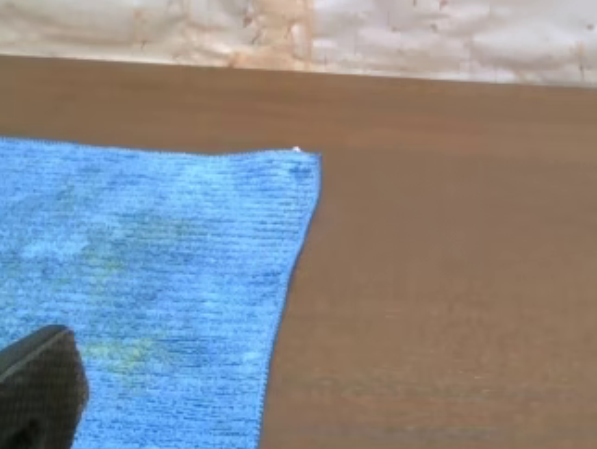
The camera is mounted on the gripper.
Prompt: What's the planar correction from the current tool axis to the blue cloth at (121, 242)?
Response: Move 16.6 cm to the left and 15.4 cm down.

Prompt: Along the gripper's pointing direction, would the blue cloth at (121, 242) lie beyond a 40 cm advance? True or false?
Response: False

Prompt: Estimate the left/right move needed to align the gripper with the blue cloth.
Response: Around 16.6 cm to the left.

